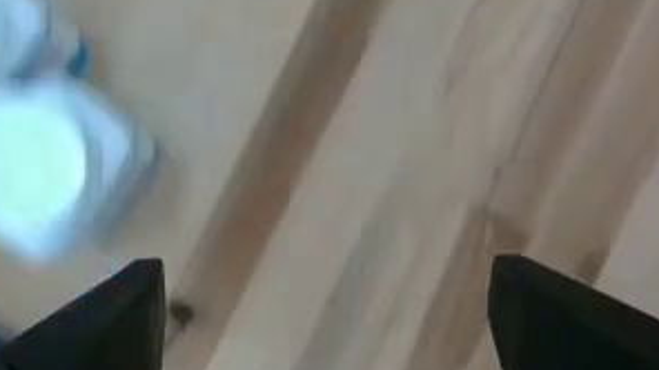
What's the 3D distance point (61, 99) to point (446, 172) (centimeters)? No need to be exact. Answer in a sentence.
Measured point to point, point (61, 99) and point (446, 172) are 27 cm apart.
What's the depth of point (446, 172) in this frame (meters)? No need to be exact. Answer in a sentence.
The estimated depth of point (446, 172) from the camera is 0.42 m.
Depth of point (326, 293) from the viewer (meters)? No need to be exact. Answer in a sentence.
Point (326, 293) lies at roughly 0.42 m from the camera.
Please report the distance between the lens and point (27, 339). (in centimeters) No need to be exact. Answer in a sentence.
In camera coordinates, point (27, 339) has a depth of 7 cm.
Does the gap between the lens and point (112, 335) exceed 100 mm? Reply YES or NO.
NO.
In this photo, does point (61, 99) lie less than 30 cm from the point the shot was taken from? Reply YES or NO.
YES.
